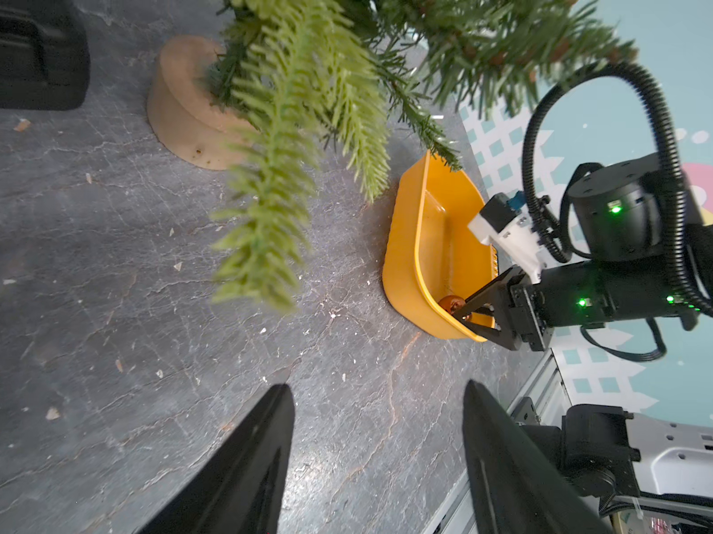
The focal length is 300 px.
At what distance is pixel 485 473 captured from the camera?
0.079m

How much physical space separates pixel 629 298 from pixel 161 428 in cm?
36.0

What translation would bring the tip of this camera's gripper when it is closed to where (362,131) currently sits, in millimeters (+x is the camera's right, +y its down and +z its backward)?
(-3, -98, -19)

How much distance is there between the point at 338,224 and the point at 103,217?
200 mm

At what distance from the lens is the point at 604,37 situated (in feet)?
0.327

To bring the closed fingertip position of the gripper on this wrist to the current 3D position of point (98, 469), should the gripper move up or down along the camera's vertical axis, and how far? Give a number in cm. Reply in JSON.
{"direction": "down", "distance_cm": 5.1}

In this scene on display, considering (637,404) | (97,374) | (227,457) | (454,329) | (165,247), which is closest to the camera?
(227,457)

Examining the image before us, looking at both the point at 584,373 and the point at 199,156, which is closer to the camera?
the point at 199,156

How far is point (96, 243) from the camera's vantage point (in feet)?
0.631

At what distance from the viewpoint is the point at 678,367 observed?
0.534 m

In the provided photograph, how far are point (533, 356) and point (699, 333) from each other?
27.7 cm

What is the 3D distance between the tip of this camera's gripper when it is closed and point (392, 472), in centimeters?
24.0

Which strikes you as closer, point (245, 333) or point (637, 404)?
point (245, 333)

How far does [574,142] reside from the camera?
1.979ft

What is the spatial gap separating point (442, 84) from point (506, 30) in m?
0.026

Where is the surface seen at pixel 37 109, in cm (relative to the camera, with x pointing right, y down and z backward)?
(-19.5, -9.1, -19.1)

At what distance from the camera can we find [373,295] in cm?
34.4

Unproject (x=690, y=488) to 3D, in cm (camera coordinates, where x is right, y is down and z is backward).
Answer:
(35.0, 21.8, -30.0)

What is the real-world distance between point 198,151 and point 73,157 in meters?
0.071

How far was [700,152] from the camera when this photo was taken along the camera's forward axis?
477 millimetres

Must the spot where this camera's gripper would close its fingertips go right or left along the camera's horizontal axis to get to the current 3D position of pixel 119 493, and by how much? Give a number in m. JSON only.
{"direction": "left", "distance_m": 0.131}

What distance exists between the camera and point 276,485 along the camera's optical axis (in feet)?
0.286

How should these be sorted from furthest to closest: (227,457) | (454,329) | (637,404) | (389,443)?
(637,404), (454,329), (389,443), (227,457)

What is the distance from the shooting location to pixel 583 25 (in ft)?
0.321

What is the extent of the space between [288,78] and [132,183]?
19.1cm

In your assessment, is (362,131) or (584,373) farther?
(584,373)

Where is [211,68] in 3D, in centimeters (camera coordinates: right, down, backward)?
(-10.1, -13.1, -21.3)
